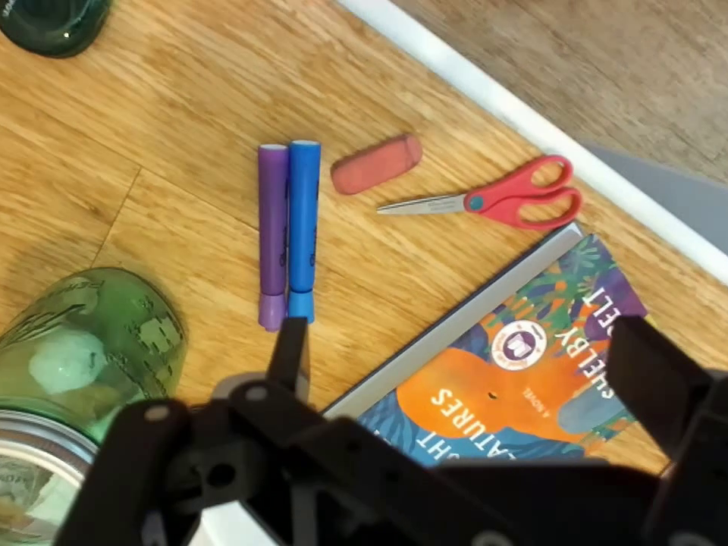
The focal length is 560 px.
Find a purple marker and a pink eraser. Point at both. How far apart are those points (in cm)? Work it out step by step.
Purple marker: at (274, 152), depth ≈ 31.7 cm
Pink eraser: at (378, 164), depth ≈ 33.2 cm
Offset in the image plane ≈ 6.0 cm
Depth offset = 33.2 - 31.7 = 1.5 cm
Total distance = √(offset in the image plane² + depth offset²) = √(6.0² + 1.5²) = 6.2 cm
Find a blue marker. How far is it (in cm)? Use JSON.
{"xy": [304, 149], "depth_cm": 31.6}
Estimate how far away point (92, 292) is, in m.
0.301
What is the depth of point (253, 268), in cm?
36.1
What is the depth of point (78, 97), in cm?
31.2
